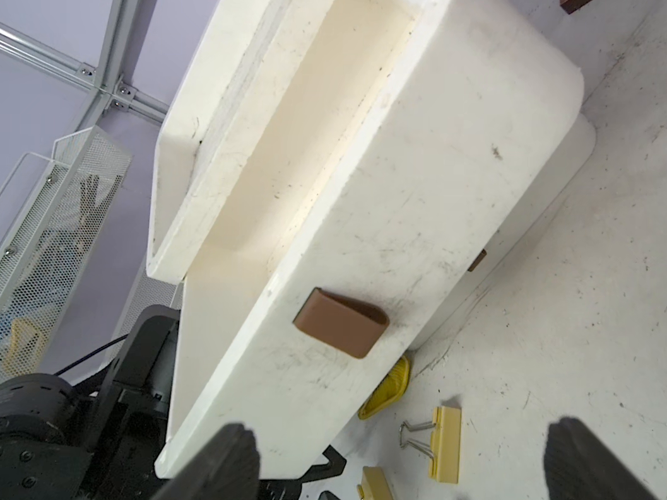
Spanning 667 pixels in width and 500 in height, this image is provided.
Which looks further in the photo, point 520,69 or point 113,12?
point 113,12

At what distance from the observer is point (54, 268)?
2.025 ft

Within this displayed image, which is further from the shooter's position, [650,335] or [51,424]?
[51,424]

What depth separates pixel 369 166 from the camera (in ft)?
0.502

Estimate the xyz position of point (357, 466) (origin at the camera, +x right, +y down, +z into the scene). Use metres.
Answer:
(0.030, 0.209, 0.471)

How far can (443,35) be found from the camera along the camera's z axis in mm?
128

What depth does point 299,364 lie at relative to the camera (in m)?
0.212

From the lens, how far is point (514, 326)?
0.340 meters

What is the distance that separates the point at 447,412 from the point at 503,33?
30.3cm

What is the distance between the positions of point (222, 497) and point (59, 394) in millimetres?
263

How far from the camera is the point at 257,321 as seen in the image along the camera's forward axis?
0.640ft

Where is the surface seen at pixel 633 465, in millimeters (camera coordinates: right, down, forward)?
(176, 118, 238)

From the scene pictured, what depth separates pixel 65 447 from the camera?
0.909ft

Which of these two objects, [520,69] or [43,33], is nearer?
[520,69]

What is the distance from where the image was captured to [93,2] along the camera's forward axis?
642 mm

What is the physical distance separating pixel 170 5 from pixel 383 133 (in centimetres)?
62.2

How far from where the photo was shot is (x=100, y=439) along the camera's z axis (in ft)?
0.974

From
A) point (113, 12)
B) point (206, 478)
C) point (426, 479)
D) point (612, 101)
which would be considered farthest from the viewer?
point (113, 12)

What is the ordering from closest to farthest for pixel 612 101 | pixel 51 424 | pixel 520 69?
pixel 520 69
pixel 51 424
pixel 612 101

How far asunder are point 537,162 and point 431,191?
44 millimetres

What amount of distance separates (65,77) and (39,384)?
2.027ft

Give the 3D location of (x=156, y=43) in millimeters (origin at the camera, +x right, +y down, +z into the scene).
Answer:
(-275, -309, 695)

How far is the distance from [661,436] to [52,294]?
0.651m
